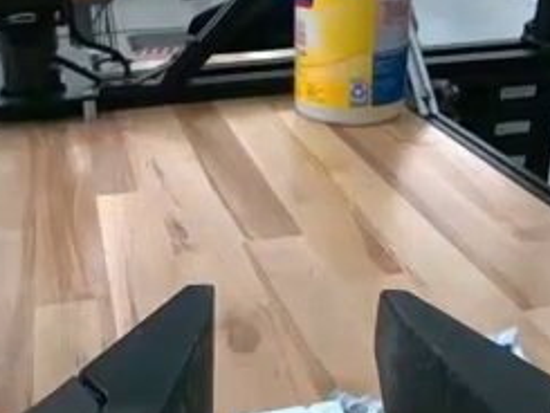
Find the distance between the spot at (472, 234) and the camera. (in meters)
About 0.462 m.
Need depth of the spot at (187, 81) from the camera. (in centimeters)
About 72.0 cm.
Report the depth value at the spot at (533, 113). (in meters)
About 0.855 m.
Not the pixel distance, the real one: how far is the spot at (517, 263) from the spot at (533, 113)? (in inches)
About 18.7 in.
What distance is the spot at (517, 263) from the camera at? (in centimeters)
About 42.9 cm.
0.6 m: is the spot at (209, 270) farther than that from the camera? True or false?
False.
